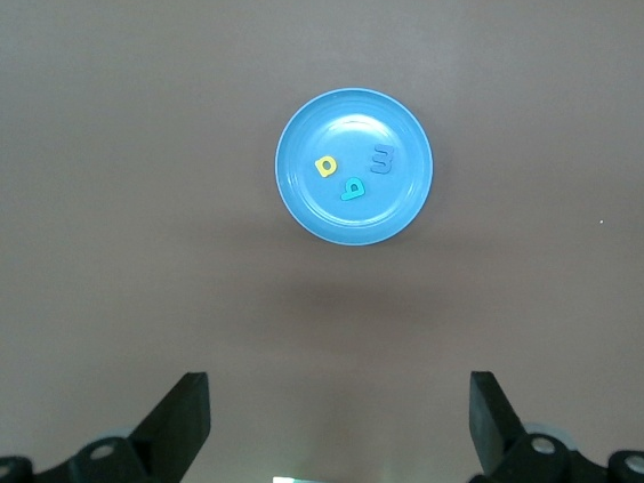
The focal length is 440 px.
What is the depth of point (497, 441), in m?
0.12
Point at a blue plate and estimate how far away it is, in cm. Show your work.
Pixel: (354, 167)
Edge pixels: (275, 166), (433, 166)
Size in the image = 433 - 275 = 158 px
Physical size ≈ 19.9 cm
Distance from the camera = focal length * physical size / size in the image = 440 * 19.9 / 158 = 55.4 cm
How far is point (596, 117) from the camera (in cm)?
56.6
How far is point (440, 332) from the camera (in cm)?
61.9
